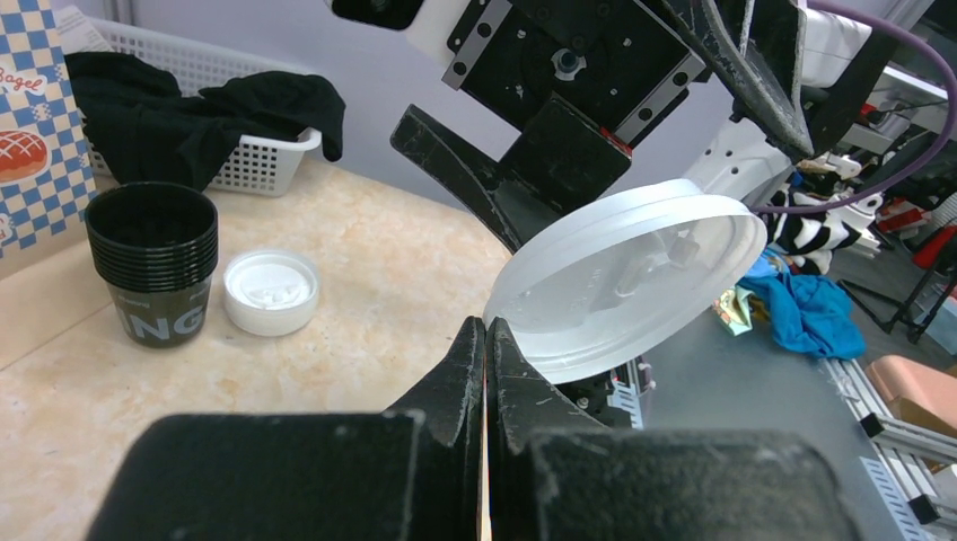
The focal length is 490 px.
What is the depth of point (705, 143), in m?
0.770
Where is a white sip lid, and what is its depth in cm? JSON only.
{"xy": [626, 282], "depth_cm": 15.4}
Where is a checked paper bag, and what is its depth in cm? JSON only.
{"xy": [28, 124], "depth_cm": 33.3}
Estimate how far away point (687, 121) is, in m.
0.751
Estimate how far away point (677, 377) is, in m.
0.661
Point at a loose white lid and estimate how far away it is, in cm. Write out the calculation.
Pixel: (271, 293)
Endpoints: (225, 293), (318, 293)
Apparent size = 318 - 225 = 93 px
Actual size ≈ 8.8 cm
Distance from the camera = focal length * actual size / apparent size = 490 * 8.8 / 93 = 46.4 cm
